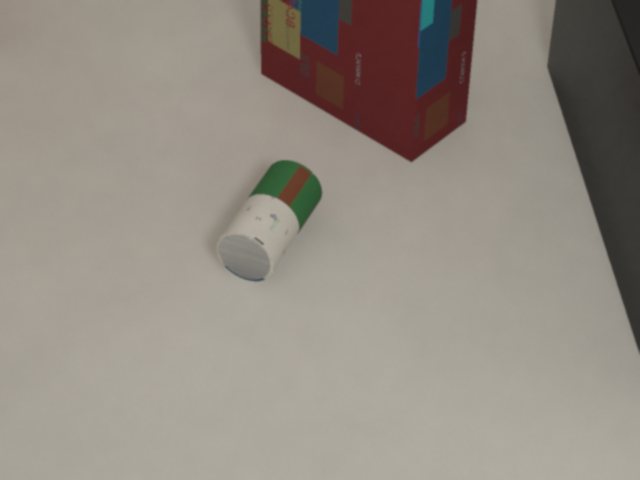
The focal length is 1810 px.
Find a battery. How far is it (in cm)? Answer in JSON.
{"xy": [269, 220], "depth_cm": 73.8}
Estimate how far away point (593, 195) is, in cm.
78.0
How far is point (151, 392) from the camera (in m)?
0.703
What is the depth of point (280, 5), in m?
0.809
